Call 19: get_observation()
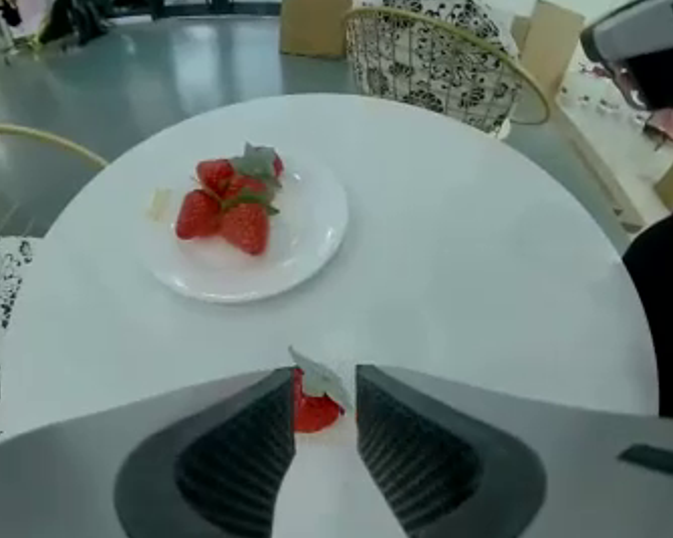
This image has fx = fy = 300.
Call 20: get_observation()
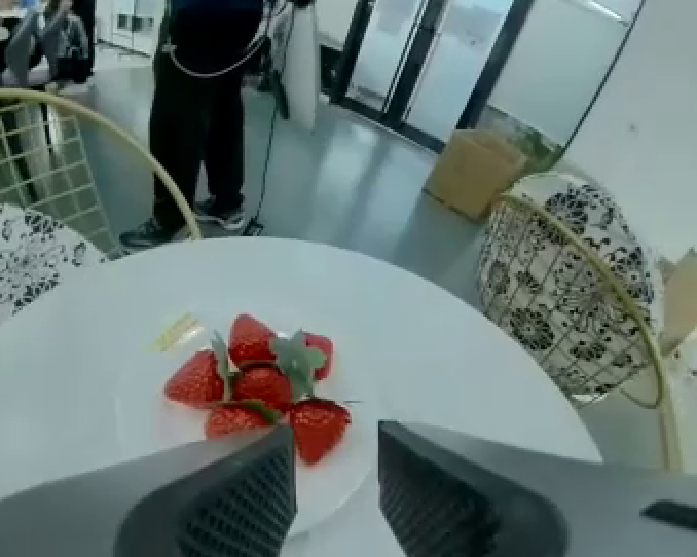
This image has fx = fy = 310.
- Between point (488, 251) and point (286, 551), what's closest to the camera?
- point (286, 551)
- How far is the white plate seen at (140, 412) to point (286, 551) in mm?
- around 103 mm
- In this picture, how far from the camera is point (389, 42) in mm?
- around 2883 mm
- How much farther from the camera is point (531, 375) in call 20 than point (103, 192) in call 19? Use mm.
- 51 mm
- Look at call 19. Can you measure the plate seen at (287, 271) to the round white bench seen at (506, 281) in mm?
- around 152 mm
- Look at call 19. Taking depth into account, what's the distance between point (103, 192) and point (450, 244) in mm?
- around 287 mm
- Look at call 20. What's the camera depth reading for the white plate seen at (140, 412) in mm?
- around 138 mm
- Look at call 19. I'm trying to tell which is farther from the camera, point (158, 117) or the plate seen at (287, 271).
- point (158, 117)
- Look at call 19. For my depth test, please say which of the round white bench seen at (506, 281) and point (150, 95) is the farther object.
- point (150, 95)
